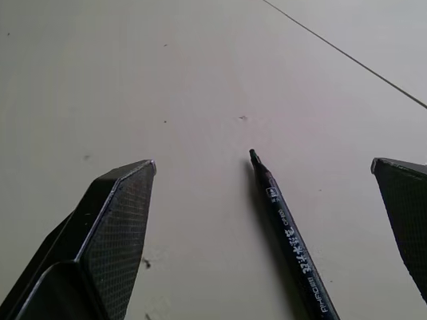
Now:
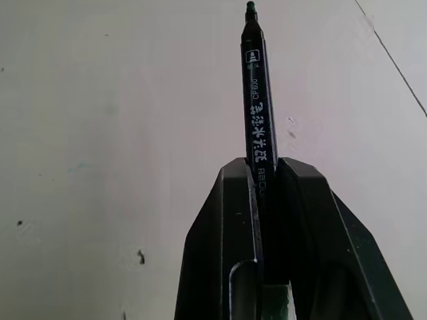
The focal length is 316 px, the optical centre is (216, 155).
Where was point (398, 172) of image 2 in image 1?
[341, 119]
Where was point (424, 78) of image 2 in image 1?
[335, 37]
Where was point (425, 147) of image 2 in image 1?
[356, 90]
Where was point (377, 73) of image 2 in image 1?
[294, 48]
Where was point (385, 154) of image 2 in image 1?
[324, 108]
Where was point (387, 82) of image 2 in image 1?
[305, 52]
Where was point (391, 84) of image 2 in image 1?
[310, 52]
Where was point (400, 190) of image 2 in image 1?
[347, 132]
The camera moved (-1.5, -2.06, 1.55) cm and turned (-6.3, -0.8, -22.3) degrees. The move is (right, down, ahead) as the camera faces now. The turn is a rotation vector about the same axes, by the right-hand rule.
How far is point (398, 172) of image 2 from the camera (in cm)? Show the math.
Match in image 1: (341, 119)
Lens distortion: small
Corrected for the turn = (341, 119) rotated by (6.3, 0.8, 22.3) degrees = (358, 136)
Parallax in x = 358 - 398 = -40 px
Pixels from centre = 358 - 216 = 142 px
Depth = (focal length * move right - pixels from centre * move ahead) / parallax = (316 * (-1.5) - 142 * 1.55) / (-40) = (-474 - 220.1) / (-40) = -694.1 / (-40) = 17.4 cm
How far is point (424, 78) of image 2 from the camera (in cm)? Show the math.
Match in image 1: (335, 37)
Lens distortion: small
Corrected for the turn = (335, 37) rotated by (6.3, 0.8, 22.3) degrees = (389, 54)
Parallax in x = 389 - 424 = -35 px
Pixels from centre = 389 - 216 = 173 px
Depth = (focal length * move right - pixels from centre * move ahead) / parallax = (316 * (-1.5) - 173 * 1.55) / (-35) = (-474 - 268.15) / (-35) = -742.15 / (-35) = 21.2 cm
